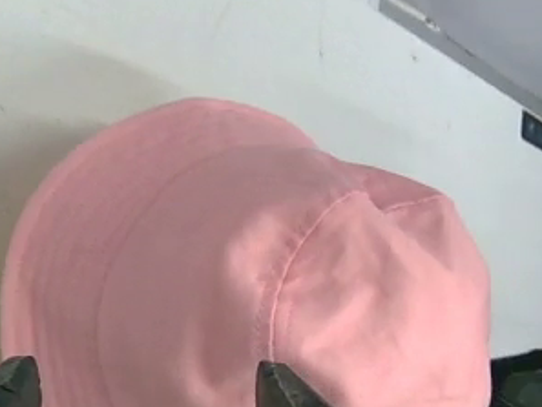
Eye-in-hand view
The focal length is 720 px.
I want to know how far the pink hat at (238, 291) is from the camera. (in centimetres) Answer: 25.9
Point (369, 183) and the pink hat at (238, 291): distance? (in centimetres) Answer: 8.1
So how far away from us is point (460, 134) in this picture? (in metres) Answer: 0.776
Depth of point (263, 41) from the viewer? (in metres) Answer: 0.585
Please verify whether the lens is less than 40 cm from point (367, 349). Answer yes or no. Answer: yes
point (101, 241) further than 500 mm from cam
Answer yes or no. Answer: no
